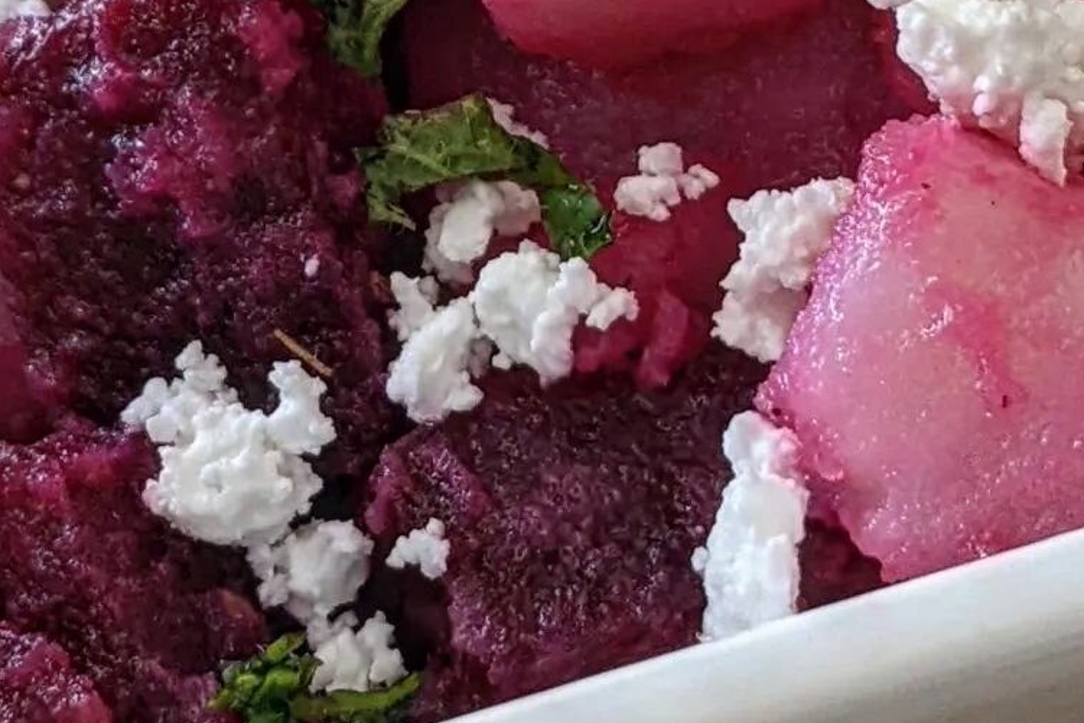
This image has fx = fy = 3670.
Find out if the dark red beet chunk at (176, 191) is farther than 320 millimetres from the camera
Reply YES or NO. NO
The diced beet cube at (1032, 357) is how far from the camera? 162 millimetres, roughly.
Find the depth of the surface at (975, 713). That's 154 millimetres.
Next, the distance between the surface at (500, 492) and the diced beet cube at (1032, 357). The distance is about 25 millimetres.
